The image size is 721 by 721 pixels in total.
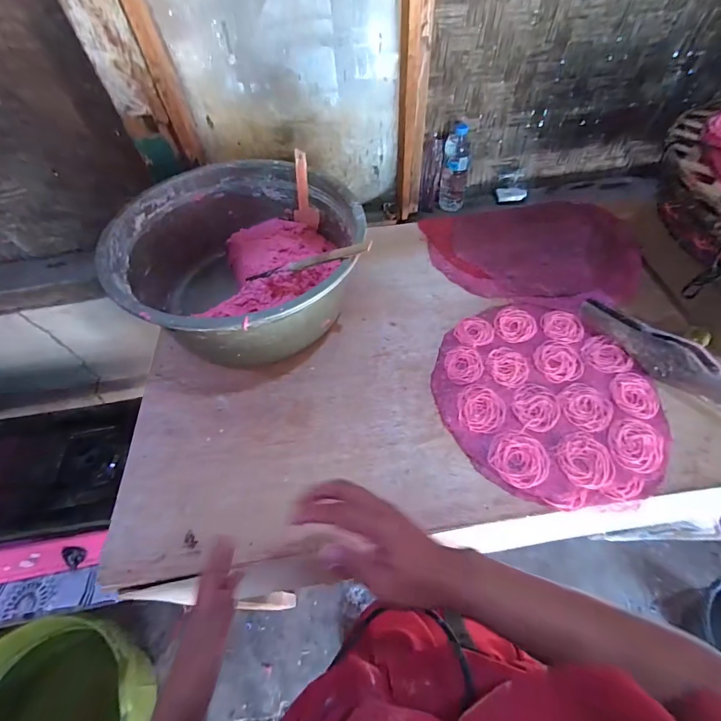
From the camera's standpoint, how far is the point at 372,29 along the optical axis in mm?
672

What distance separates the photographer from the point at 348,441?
592 millimetres

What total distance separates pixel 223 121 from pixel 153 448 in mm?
679

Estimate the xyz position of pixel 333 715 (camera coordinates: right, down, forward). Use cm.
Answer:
(-2.2, 30.5, 34.7)

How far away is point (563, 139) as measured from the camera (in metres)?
0.967

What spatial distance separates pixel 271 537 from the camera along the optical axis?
52.2cm

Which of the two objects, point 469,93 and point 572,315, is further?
point 469,93

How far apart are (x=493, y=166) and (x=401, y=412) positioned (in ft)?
2.613

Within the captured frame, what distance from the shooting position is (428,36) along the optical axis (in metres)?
0.665

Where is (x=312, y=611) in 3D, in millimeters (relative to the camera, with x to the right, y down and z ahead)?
(-157, 823, 1308)

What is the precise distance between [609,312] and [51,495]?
132.5 cm

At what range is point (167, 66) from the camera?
661mm

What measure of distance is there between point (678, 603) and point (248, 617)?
133.3cm

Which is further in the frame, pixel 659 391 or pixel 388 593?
pixel 659 391

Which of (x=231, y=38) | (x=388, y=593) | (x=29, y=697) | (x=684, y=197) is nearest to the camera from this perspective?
(x=388, y=593)

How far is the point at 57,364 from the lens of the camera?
3.976 feet

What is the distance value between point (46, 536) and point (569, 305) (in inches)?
49.63

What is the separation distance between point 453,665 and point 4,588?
1.142 m

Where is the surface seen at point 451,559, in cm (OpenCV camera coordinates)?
(8.1, 17.4, 34.3)

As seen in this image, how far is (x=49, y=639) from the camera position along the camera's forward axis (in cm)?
118.7

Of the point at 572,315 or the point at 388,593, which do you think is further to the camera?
the point at 572,315

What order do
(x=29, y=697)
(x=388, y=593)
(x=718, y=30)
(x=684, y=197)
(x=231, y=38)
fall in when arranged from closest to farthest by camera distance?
(x=388, y=593) → (x=684, y=197) → (x=231, y=38) → (x=718, y=30) → (x=29, y=697)

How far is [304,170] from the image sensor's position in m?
0.632
